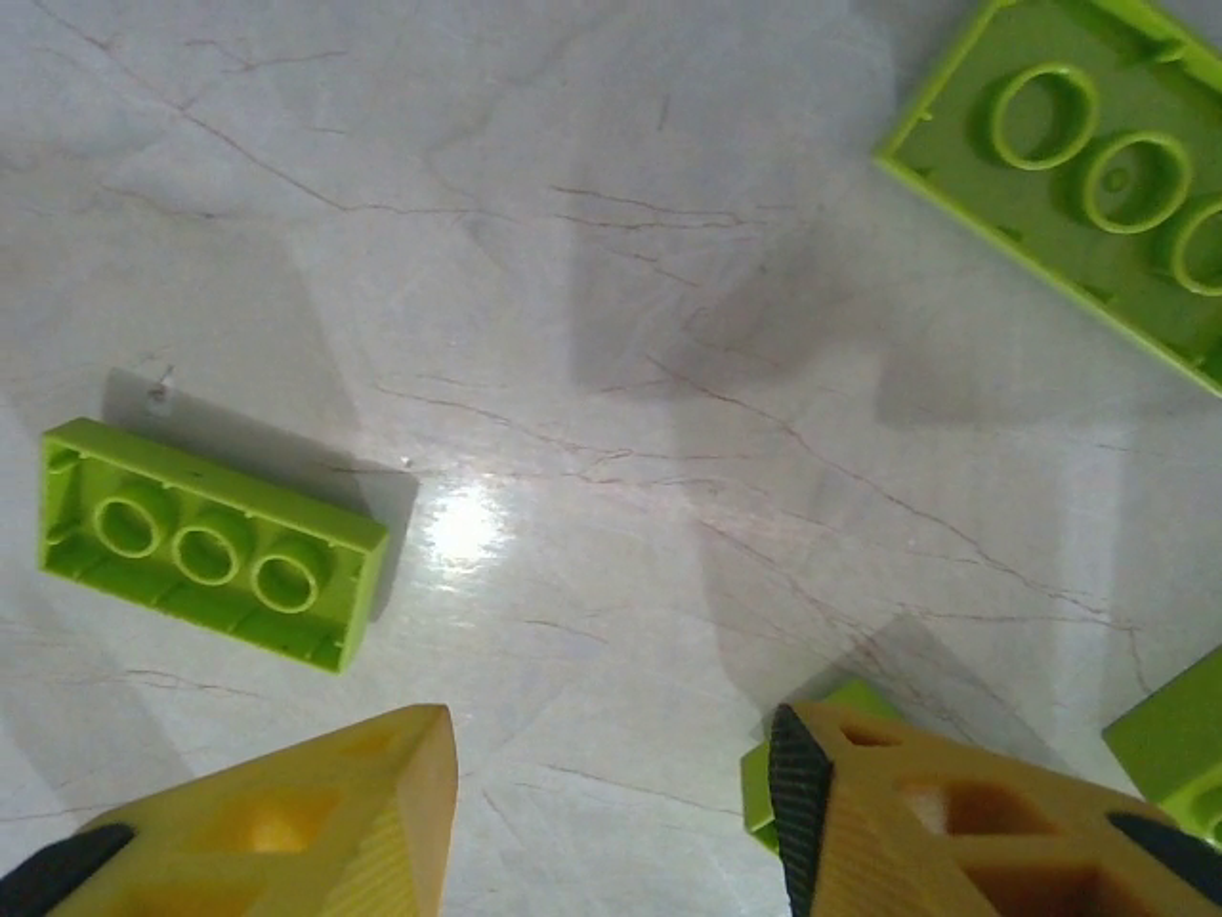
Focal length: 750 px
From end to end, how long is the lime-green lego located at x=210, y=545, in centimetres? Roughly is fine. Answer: About 7 centimetres, I think.
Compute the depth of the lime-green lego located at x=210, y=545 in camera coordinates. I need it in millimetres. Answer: Depth: 149 millimetres.
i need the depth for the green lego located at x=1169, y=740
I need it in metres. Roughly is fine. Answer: It's about 0.14 metres away.
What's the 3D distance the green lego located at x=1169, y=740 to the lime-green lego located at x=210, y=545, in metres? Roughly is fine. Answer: I'd say 0.19 metres.
